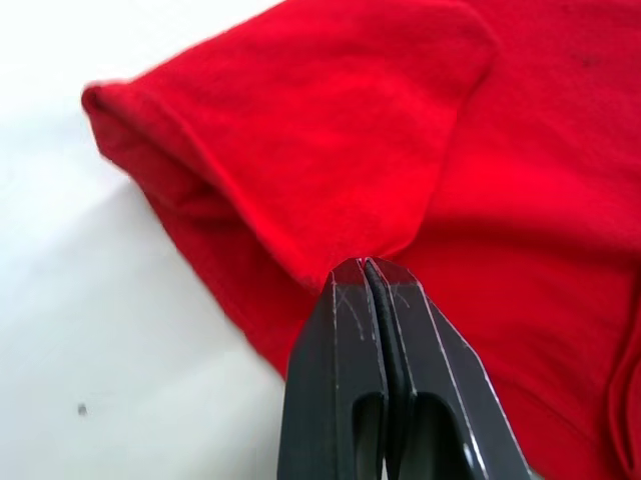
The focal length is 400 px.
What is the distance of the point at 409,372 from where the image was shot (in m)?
0.059

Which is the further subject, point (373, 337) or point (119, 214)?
point (119, 214)

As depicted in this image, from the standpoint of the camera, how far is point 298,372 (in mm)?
61

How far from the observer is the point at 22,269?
0.122m

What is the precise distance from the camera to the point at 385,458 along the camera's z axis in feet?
0.209

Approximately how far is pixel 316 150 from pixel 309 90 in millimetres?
23

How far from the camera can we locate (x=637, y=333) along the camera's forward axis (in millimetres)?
114

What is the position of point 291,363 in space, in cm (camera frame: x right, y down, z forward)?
(-0.5, 2.0, 6.3)

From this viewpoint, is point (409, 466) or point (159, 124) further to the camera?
point (159, 124)

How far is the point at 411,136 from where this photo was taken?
128 mm

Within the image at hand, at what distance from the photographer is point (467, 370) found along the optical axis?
0.198 ft

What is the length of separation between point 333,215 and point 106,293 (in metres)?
0.076

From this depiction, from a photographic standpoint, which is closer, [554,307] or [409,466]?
[409,466]

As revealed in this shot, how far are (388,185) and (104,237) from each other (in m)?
0.093

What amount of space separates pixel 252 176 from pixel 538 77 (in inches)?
4.72

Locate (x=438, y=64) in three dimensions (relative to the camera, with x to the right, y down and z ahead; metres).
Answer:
(0.042, -0.062, 0.139)

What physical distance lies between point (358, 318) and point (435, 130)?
88 mm

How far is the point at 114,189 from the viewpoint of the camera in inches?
5.20

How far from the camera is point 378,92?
13.0 centimetres

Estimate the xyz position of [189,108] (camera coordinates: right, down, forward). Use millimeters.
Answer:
(-37, -37, 112)

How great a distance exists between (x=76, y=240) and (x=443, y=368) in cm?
12.1
